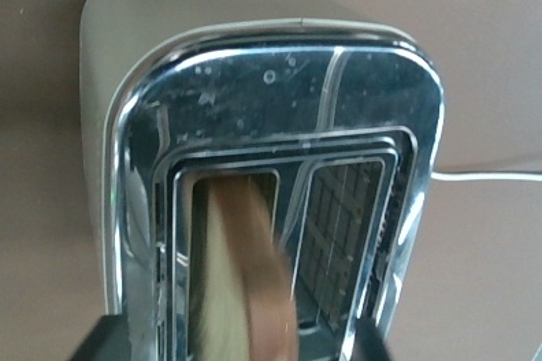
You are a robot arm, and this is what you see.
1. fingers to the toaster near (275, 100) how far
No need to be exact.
4 inches
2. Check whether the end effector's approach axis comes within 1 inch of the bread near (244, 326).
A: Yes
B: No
A
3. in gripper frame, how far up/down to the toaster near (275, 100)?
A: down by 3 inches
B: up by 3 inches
B
